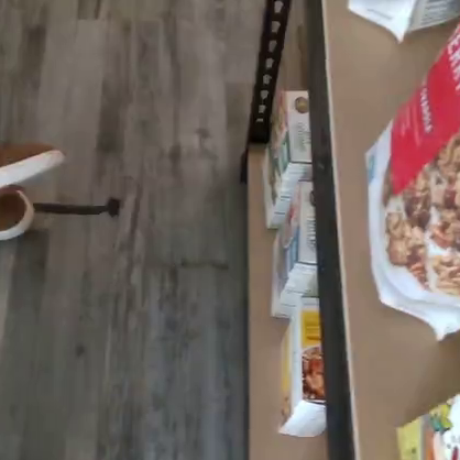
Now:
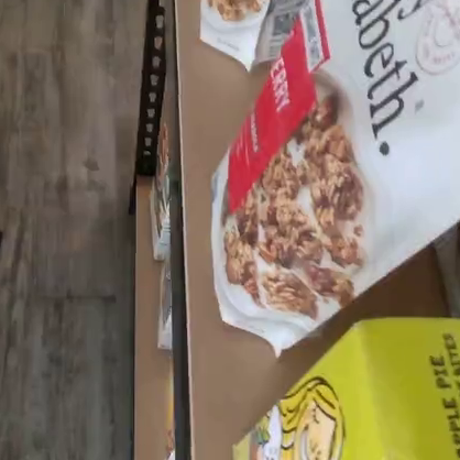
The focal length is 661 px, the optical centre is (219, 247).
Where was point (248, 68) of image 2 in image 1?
[399, 38]
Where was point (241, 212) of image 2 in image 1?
[409, 194]
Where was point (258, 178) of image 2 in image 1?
[431, 160]
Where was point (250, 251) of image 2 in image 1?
[420, 234]
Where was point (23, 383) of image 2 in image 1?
[143, 345]
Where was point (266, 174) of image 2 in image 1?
[443, 155]
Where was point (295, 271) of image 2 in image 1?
out of view
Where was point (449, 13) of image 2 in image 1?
out of view
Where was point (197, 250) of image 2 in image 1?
[352, 229]
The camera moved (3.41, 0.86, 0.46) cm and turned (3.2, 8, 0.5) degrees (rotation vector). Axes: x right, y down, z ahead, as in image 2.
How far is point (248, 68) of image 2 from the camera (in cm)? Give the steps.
Same point in image 1: (399, 38)
Lens distortion: small
Corrected for the turn = (399, 38) rotated by (-3.2, -8, -0.5) degrees = (299, 82)
Shift in x = 299 - 248 = 51 px
Pixels from centre = 299 - 219 = 80 px
Depth = (focal length * move right - pixels from centre * move ahead) / shift = (661 * 3.41 - 80 * 0.46) / 51 = (2254.01 - 36.8) / 51 = 2217.21 / 51 = 43.5 cm
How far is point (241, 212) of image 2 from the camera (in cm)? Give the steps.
Same point in image 1: (409, 194)
Lens distortion: small
Corrected for the turn = (409, 194) rotated by (-3.2, -8, -0.5) degrees = (312, 231)
Shift in x = 312 - 241 = 71 px
Pixels from centre = 312 - 219 = 93 px
Depth = (focal length * move right - pixels from centre * move ahead) / shift = (661 * 3.41 - 93 * 0.46) / 71 = (2254.01 - 42.78) / 71 = 2211.23 / 71 = 31.1 cm
